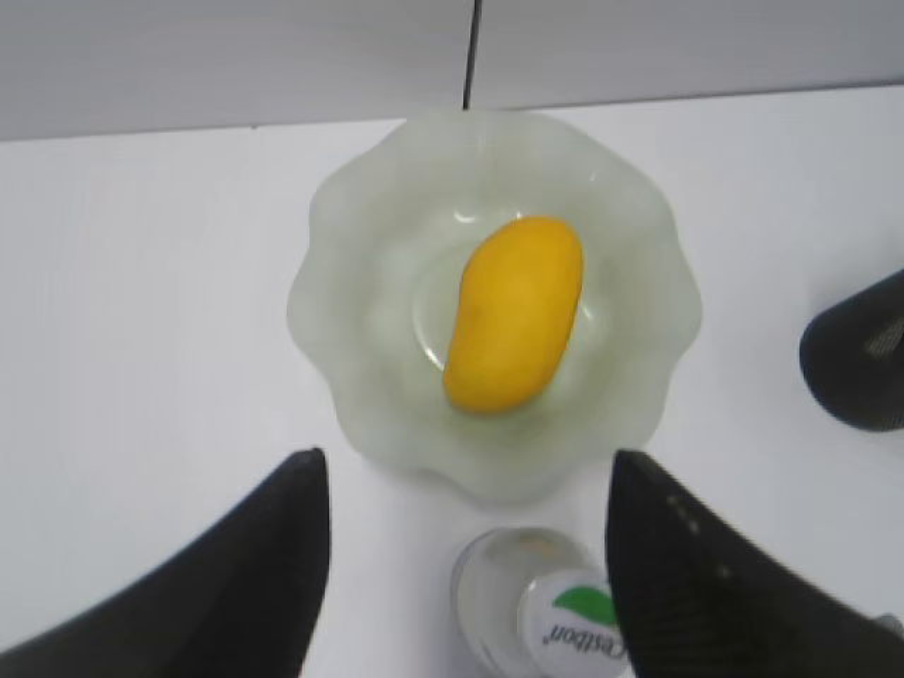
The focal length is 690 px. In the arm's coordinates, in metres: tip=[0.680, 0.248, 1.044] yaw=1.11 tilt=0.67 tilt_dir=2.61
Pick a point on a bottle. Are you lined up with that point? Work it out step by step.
Bottle: at (531, 599)
Spot straight below the gripper: (430, 528)
Offset right in the picture ≈ 0.027 m
Offset up in the picture ≈ -0.021 m
Picture right, in the arm's axes = (cos(yaw), sin(yaw)) = (cos(1.11), sin(1.11)) = (0.445, 0.896)
Picture up, in the arm's axes = (-sin(yaw), cos(yaw)) = (-0.896, 0.445)
Move = offset right × picture right + offset up × picture up = 0.027 × (0.445, 0.896) + (-0.021) × (-0.896, 0.445) = (0.031, 0.015) m
Target = tip + move = (0.680, 0.248) + (0.031, 0.015) = (0.711, 0.263) m
Distance to move = √(0.031² + 0.015²) = 0.034 m
Lined up (within 0.02 m)? 0.034 ≥ 0.02, so no
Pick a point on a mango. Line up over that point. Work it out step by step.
Mango: at (519, 293)
Spot straight below the gripper: (430, 528)
Offset right in the picture ≈ 0.042 m
Offset up in the picture ≈ 0.115 m
Picture right, in the arm's axes = (cos(yaw), sin(yaw)) = (cos(1.11), sin(1.11)) = (0.445, 0.896)
Picture up, in the arm's axes = (-sin(yaw), cos(yaw)) = (-0.896, 0.445)
Move = offset right × picture right + offset up × picture up = 0.042 × (0.445, 0.896) + 0.115 × (-0.896, 0.445) = (-0.084, 0.089) m
Target = tip + move = (0.680, 0.248) + (-0.084, 0.089) = (0.596, 0.337) m
Distance to move = √((-0.084)² + 0.089²) = 0.122 m
Lined up before the move (within 0.02 m)? 0.122 ≥ 0.02, so no
